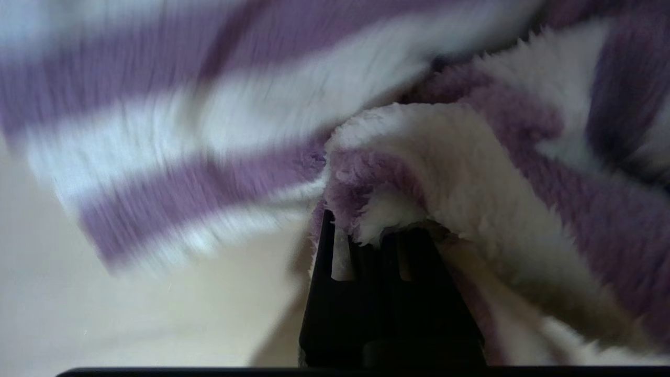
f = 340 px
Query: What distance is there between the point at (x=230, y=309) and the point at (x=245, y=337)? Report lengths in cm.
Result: 1.6cm
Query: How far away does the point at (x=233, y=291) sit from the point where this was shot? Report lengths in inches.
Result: 6.2in
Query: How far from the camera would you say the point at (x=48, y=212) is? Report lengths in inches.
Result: 5.4in
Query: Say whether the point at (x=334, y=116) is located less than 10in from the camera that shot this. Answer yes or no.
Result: yes
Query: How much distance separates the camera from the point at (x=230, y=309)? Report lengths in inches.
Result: 6.2in
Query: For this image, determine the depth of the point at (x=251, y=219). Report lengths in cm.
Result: 14.3cm
